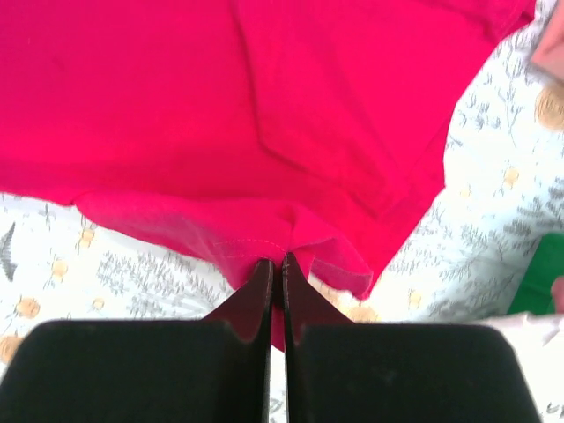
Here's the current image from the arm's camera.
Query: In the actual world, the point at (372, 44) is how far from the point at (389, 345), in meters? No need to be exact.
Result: 0.28
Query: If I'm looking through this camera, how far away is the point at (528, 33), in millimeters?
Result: 275
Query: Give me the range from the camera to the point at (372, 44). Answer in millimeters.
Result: 267
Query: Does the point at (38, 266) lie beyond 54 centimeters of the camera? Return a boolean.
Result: False
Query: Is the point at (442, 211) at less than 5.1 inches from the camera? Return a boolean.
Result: False
